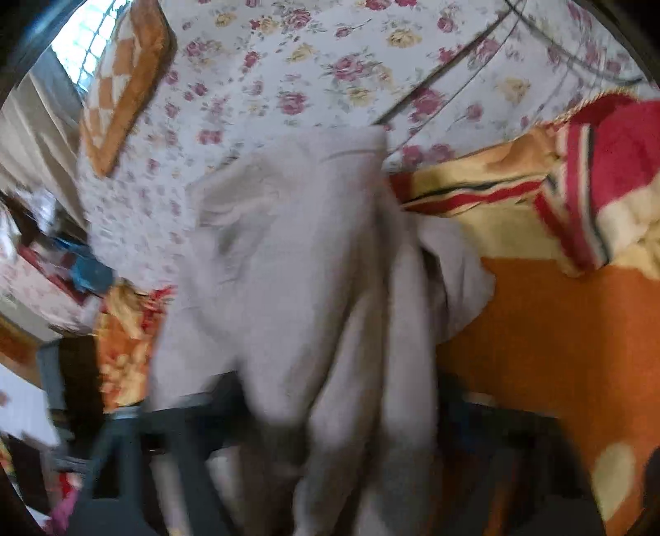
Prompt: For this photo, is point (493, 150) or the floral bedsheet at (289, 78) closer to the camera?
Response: Point (493, 150).

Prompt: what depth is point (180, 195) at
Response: 31.1 cm.

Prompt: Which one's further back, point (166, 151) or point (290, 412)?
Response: Point (166, 151).

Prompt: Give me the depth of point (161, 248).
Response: 40.0 cm.

